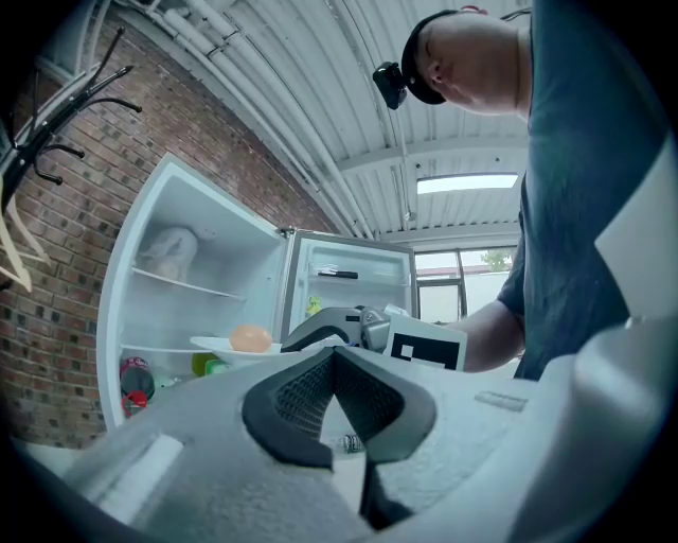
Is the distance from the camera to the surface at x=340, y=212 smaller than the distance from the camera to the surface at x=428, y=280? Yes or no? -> yes
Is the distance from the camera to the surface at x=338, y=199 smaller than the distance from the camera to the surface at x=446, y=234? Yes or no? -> yes
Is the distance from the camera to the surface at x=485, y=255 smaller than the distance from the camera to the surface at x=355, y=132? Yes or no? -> no
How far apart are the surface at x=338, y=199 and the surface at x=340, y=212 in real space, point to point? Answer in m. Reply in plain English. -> Close to 0.37 meters.
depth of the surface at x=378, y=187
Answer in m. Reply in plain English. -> Its depth is about 2.12 meters.
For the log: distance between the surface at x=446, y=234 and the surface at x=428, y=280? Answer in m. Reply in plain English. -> 1.00 meters
